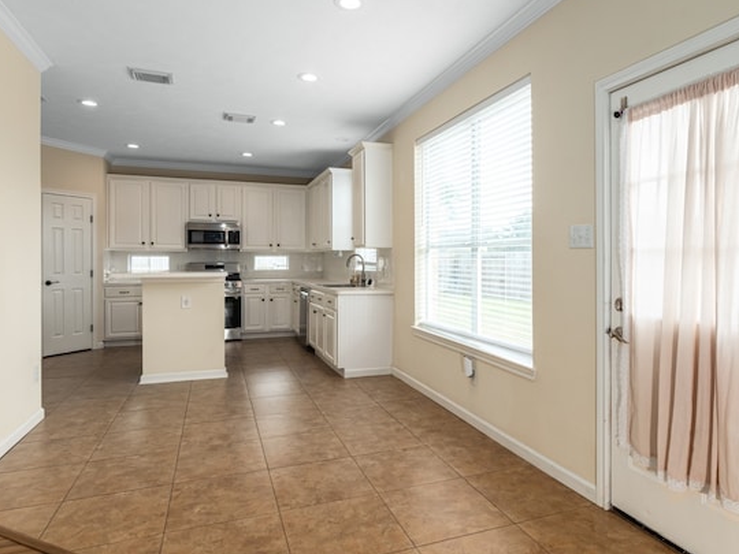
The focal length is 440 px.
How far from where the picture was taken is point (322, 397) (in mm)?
3957

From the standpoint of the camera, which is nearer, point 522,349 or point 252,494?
point 252,494

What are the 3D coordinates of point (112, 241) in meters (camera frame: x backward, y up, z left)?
(-6.26, 0.51, 3.71)

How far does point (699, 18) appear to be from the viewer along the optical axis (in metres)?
1.77

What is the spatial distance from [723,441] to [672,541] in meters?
0.57

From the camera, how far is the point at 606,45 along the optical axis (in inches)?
85.8

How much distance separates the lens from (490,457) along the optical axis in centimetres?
277

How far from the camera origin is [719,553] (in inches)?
68.9

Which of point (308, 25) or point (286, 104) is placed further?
point (286, 104)

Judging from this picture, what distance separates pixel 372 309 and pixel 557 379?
2.45 m

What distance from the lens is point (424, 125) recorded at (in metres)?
4.05

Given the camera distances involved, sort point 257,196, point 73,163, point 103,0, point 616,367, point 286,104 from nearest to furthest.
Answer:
point 616,367
point 103,0
point 286,104
point 73,163
point 257,196

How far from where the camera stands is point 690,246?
5.90ft

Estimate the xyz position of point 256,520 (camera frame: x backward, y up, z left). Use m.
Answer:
(-2.06, -1.15, 0.53)

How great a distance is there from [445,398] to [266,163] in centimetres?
478

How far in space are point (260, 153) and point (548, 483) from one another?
17.7 feet

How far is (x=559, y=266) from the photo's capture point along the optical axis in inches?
98.5

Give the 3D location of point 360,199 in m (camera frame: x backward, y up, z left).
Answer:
(-4.88, 0.86, 0.10)

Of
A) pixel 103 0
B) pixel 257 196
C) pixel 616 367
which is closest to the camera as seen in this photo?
pixel 616 367

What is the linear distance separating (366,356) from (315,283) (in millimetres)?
1712

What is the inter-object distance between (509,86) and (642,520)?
8.31 ft

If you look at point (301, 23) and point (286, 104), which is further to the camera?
point (286, 104)

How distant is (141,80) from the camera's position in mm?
3674
